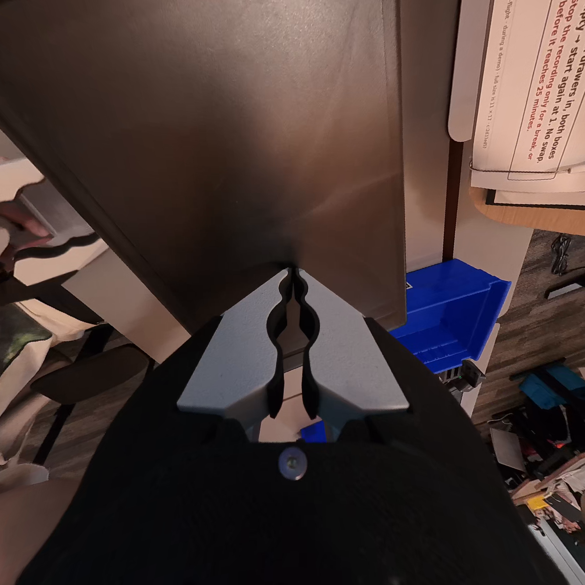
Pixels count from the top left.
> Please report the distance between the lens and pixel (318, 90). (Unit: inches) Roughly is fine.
4 inches
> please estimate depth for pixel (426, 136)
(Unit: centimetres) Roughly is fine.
33 centimetres
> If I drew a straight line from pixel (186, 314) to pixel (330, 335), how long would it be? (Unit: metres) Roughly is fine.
0.11 metres
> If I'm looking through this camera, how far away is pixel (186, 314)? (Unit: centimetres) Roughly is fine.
16 centimetres
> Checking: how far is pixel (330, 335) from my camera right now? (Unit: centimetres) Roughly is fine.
9 centimetres
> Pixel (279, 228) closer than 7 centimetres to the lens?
no
